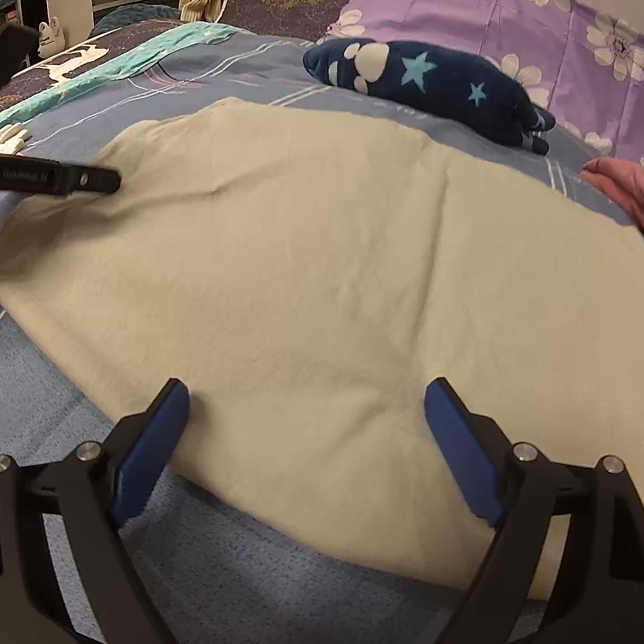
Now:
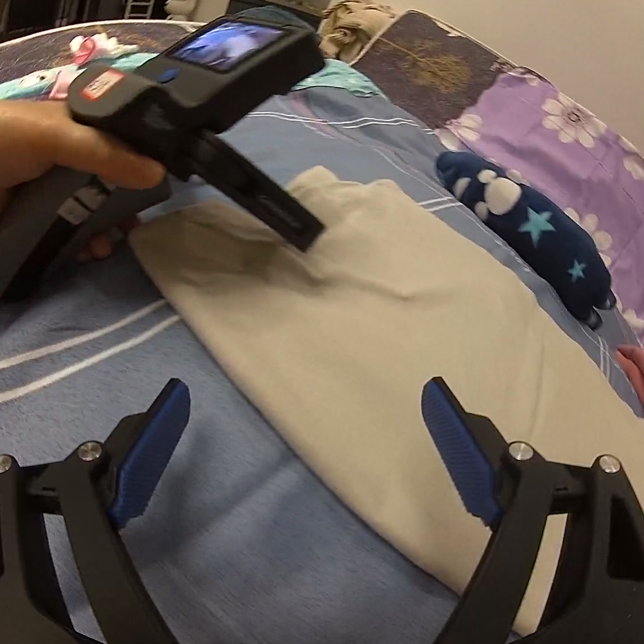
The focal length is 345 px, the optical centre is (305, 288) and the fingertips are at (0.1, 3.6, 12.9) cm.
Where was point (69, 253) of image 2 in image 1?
out of view
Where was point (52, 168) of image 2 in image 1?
out of view
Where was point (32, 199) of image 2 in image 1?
out of view
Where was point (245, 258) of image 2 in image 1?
[46, 234]
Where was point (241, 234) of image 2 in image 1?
[41, 216]
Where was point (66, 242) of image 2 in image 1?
out of view
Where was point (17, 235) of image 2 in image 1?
out of view
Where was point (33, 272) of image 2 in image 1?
out of view
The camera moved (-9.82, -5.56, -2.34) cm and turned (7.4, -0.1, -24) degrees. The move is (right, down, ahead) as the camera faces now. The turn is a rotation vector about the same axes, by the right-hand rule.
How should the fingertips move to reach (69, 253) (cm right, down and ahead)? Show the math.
Same point in image 1: out of view, so can't triangulate
Estimated depth: about 14.6 cm
Right of the camera: about -12.1 cm
Down from the camera: about -1.8 cm
From the fingertips = (right, down, depth) - fingertips = (-12.1, -1.8, 14.6) - (0.1, 3.6, 12.9) = (-12.2, -5.4, 1.7) cm
Would closing now pinch that exact spot? no
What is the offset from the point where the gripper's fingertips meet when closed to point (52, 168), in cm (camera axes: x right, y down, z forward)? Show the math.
Same point in image 1: out of view, so can't triangulate
Estimated depth: about 11.7 cm
Right of the camera: about -11.4 cm
Down from the camera: about -5.4 cm
From the fingertips = (right, down, depth) - fingertips = (-11.4, -5.4, 11.7) - (0.1, 3.6, 12.9) = (-11.5, -9.0, -1.2) cm
Would closing now pinch that exact spot? no
